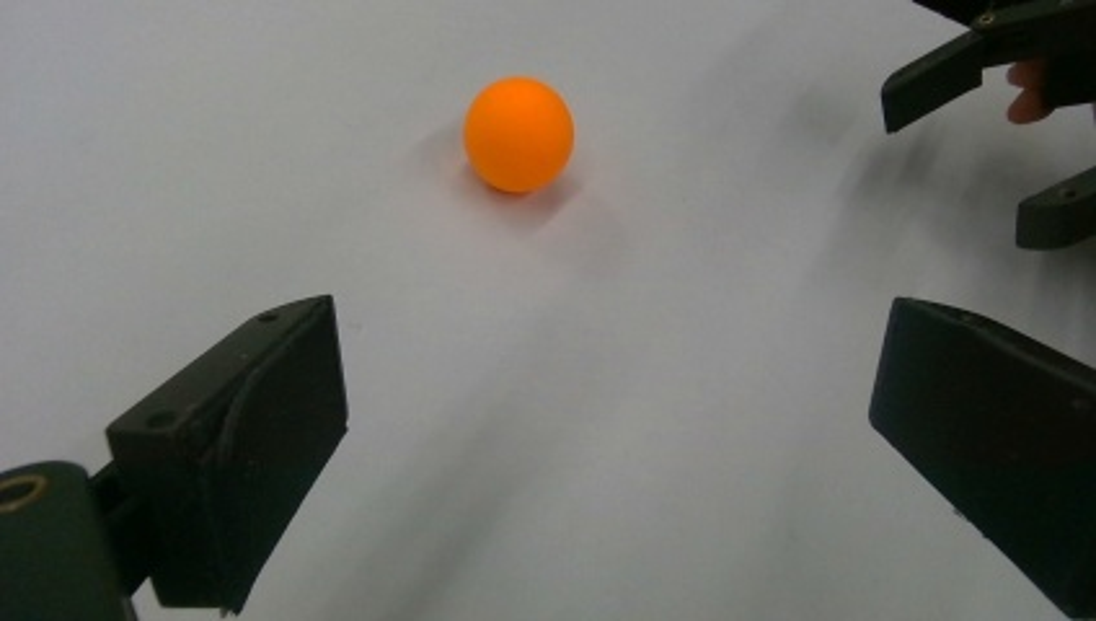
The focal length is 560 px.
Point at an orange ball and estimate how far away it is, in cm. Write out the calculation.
Position in the image: (518, 128)
Edges: (518, 78), (518, 192)
Apparent size = 192 - 78 = 114 px
True size ≈ 3.9 cm
Depth = focal length · true size / apparent size = 560 · 3.9 / 114 = 19.2 cm
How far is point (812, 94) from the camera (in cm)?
29.0
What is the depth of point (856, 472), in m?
0.182
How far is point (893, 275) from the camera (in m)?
0.234
